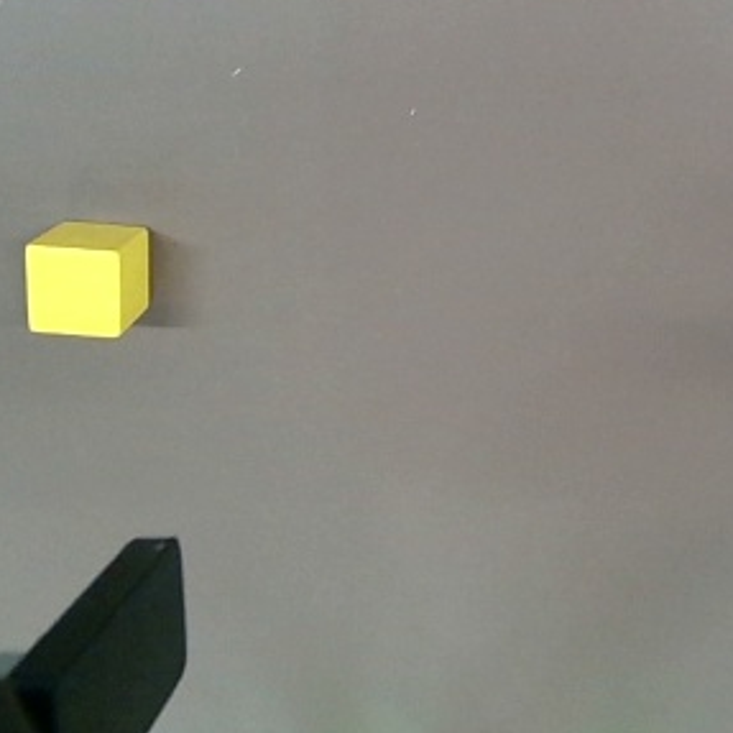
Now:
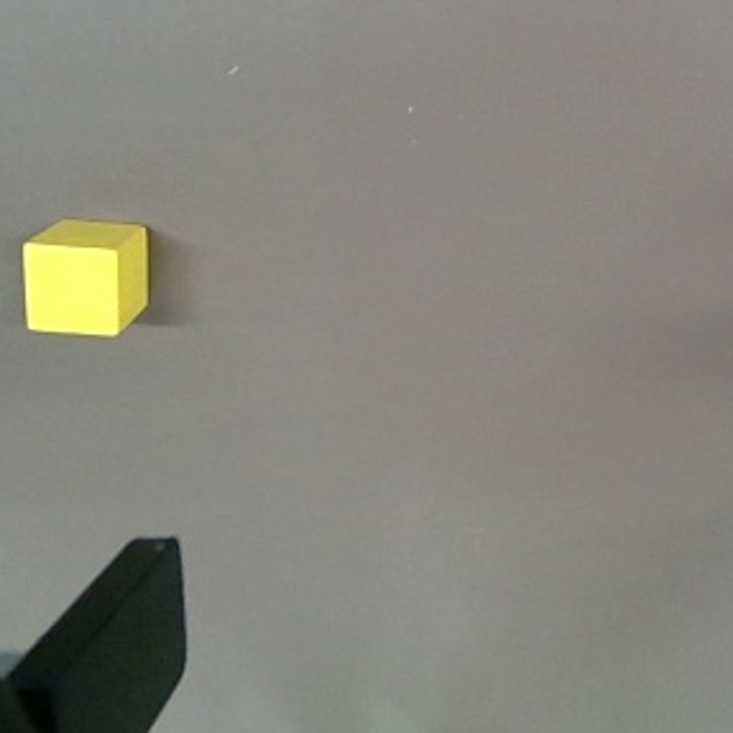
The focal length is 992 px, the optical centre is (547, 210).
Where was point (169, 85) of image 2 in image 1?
[172, 87]
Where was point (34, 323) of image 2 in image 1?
[36, 324]
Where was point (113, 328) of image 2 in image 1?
[115, 329]
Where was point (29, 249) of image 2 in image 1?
[31, 250]
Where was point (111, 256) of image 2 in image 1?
[112, 258]
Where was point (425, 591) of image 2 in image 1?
[426, 593]
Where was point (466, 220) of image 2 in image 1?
[468, 223]
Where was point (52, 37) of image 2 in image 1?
[54, 39]
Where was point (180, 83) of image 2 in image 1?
[182, 85]
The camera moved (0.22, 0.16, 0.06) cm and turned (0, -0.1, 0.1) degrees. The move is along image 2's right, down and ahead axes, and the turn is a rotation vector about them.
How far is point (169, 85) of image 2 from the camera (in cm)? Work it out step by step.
Match in image 1: (172, 87)
Lens distortion: small
Corrected for the turn = (172, 87) rotated by (0, 0.1, -0.1) degrees = (174, 88)
Shift in x = 174 − 169 = 5 px, too small to triangulate
Estimated depth ≈ 54.7 cm
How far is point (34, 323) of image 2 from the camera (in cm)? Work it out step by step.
Match in image 1: (36, 324)
Lens distortion: small
Corrected for the turn = (36, 324) rotated by (0, 0.1, -0.1) degrees = (38, 325)
Shift in x = 38 − 34 = 4 px, too small to triangulate
Estimated depth ≈ 52.8 cm
